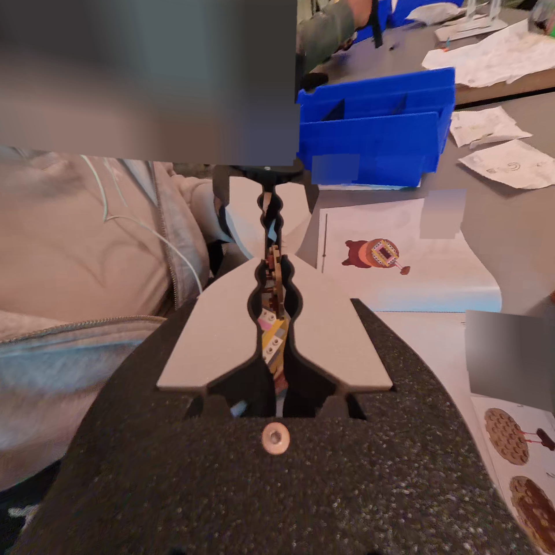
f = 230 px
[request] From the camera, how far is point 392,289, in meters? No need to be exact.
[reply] 0.25 m
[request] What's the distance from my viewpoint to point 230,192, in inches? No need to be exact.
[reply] 7 in
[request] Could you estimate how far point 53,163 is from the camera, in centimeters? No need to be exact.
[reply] 17 cm
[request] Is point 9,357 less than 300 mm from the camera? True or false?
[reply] true
